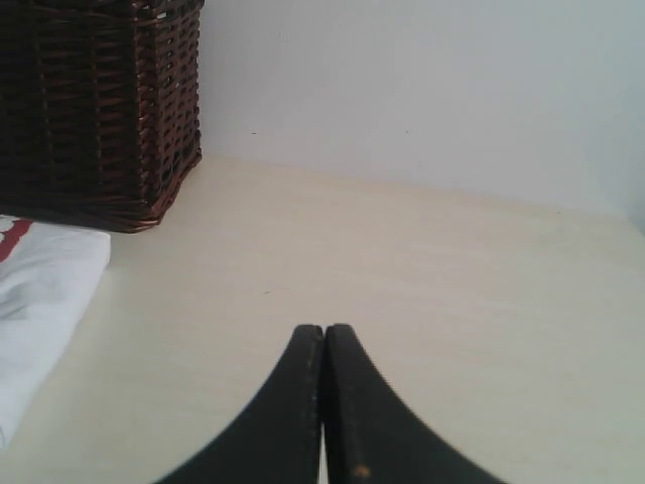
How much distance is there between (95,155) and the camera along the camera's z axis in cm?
46.0

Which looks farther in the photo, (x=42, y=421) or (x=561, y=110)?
(x=561, y=110)

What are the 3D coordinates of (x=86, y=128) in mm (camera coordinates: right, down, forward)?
(-209, -86, 447)

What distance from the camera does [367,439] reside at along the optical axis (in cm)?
7.1

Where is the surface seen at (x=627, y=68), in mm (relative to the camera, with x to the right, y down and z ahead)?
(360, -184, 590)

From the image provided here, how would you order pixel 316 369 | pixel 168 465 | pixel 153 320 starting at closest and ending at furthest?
1. pixel 316 369
2. pixel 168 465
3. pixel 153 320

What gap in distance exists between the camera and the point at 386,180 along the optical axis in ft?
2.263

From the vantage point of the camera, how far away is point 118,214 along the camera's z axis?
49.4cm

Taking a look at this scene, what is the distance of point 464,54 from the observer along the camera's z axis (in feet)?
1.966

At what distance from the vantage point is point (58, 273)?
36.3 cm

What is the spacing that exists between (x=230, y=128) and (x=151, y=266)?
0.931ft

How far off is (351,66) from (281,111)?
4.28 inches

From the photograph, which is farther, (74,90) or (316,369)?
(74,90)

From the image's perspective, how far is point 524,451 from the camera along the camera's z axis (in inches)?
12.93

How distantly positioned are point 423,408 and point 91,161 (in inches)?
14.15

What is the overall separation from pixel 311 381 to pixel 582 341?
42.2 centimetres

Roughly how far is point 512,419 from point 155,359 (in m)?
0.254

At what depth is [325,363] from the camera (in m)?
0.097

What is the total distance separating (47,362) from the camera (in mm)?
308

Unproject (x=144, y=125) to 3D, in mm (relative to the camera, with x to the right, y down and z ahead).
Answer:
(-162, -91, 459)

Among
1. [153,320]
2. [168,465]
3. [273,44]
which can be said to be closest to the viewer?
[168,465]

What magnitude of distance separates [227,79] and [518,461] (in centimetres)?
52.7

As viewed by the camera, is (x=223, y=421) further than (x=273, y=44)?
No
